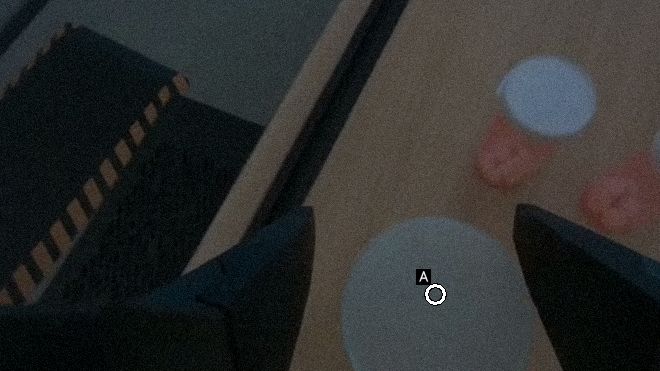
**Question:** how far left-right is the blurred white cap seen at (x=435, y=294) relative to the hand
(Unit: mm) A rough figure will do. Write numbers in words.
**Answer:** Four millimetres to the right

